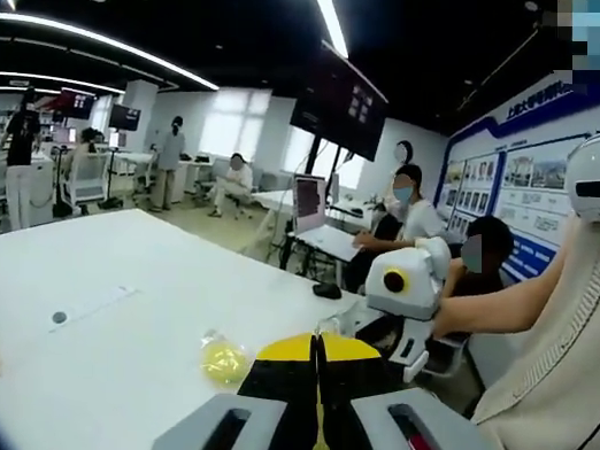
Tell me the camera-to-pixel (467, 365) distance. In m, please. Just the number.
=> 1.44
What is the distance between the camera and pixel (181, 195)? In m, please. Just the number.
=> 4.15
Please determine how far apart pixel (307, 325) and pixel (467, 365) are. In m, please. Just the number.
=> 1.87
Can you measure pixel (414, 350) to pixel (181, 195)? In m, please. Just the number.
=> 4.64
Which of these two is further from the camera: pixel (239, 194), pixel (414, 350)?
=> pixel (239, 194)
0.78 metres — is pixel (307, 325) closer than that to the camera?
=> yes
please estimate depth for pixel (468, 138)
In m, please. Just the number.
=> 2.94
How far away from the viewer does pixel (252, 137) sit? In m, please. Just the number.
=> 5.11
